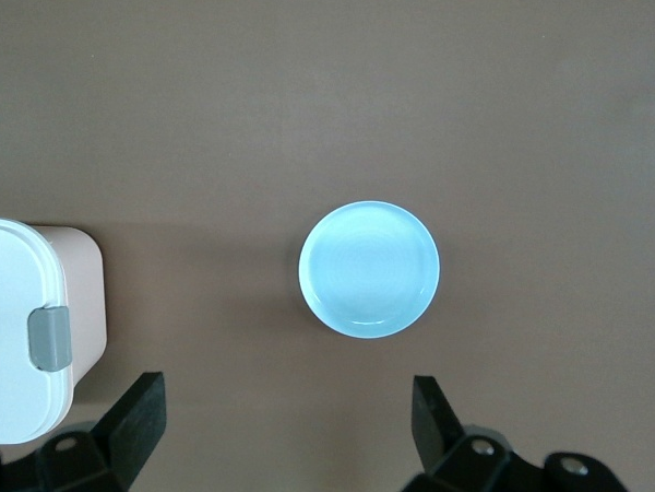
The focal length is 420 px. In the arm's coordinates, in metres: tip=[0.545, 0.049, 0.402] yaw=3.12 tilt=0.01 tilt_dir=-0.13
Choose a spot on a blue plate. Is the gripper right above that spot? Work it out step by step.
Blue plate: at (369, 257)
Where the gripper would land: (313, 242)
Error right in the image ≈ 0.076 m
Error up in the image ≈ -0.023 m
Image right, in the arm's axes = (cos(yaw), sin(yaw)) = (cos(3.12), sin(3.12)) = (-1.000, 0.022)
Image up, in the arm's axes = (-sin(yaw), cos(yaw)) = (-0.022, -1.000)
Move = error right · image right + error up · image up = 0.076 · (-1.000, 0.022) + (-0.023) · (-0.022, -1.000) = (-0.075, 0.025) m
New position = tip + move = (0.545, 0.049) + (-0.075, 0.025) = (0.470, 0.074) m
Length of the move = √((-0.075)² + 0.025²) = 0.079 m
Lined up (within 0.02 m)? 0.079 ≥ 0.02, so no
